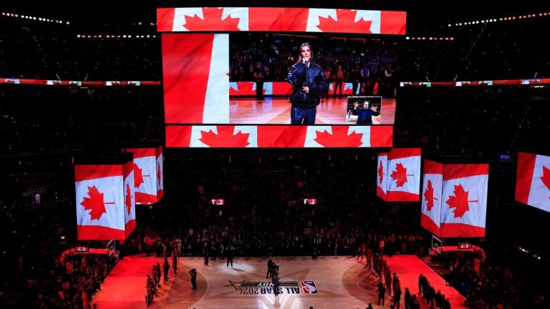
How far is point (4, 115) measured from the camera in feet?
83.6

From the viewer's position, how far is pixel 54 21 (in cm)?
2344

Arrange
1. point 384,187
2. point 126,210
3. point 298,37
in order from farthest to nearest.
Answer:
point 384,187 > point 126,210 > point 298,37

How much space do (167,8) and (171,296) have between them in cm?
1198

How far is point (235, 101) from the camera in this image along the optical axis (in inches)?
502

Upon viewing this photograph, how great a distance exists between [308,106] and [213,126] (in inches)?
111

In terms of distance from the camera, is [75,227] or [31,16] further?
[75,227]

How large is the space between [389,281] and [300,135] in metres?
9.48

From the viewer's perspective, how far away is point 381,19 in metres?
12.6

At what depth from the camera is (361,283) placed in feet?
66.3

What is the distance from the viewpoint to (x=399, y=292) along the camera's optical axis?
17641 millimetres

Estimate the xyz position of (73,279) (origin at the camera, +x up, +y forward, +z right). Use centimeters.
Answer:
(-518, 1842, -836)

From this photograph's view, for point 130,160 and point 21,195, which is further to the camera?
point 21,195

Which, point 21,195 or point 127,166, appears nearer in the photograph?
point 127,166

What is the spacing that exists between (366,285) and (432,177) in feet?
21.5

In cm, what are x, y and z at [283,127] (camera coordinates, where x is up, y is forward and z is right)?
(79, 1299, 26)

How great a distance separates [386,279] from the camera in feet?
63.4

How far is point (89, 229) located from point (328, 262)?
492 inches

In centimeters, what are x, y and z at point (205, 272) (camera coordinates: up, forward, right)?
(-572, 2155, -335)

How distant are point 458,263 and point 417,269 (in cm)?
212

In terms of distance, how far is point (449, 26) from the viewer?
910 inches

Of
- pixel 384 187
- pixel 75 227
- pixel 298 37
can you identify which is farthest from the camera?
pixel 75 227

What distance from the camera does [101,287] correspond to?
63.7 ft
